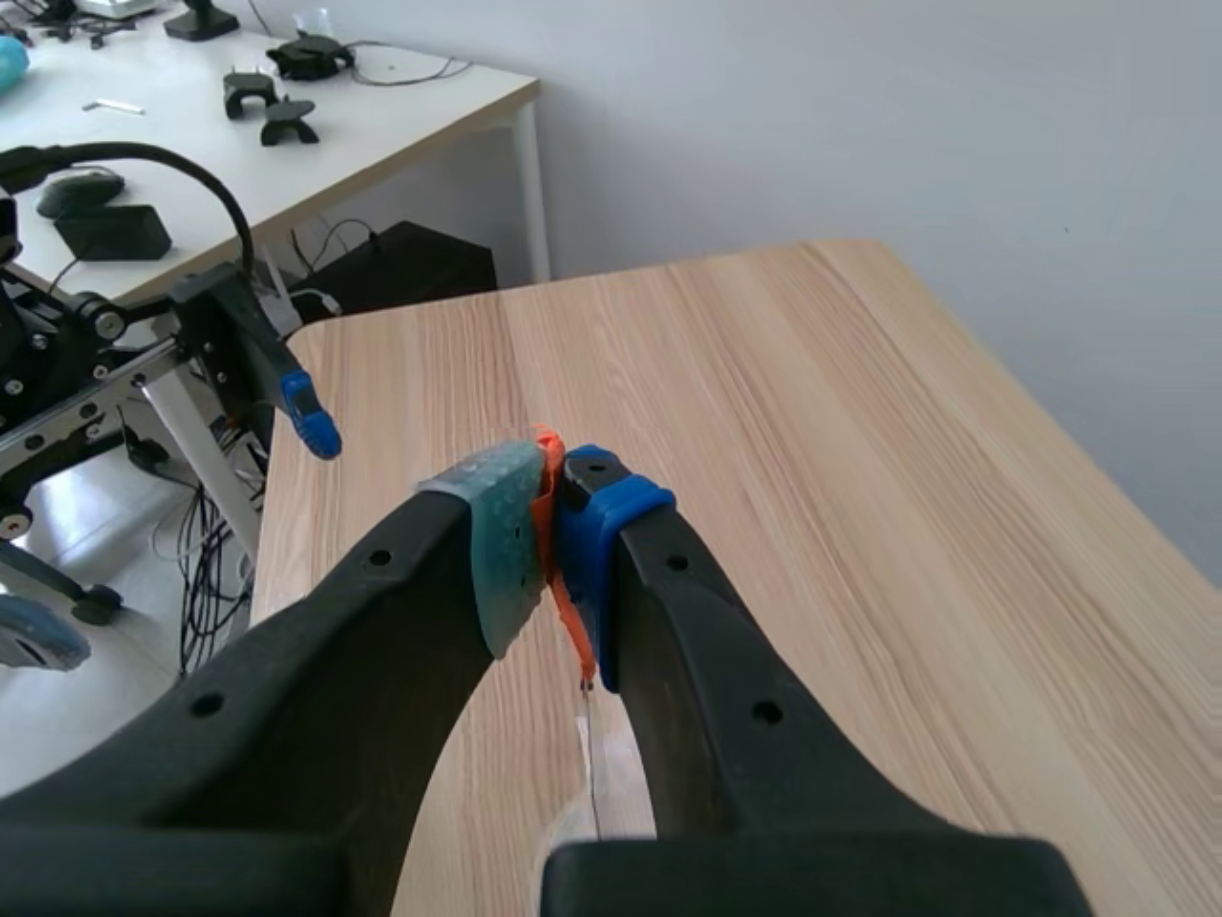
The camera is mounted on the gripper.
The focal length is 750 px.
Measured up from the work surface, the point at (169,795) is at 35.8 cm.
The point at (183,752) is 35.6 cm above the work surface.
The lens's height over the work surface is 41.4 cm.
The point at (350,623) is 34.7 cm above the work surface.
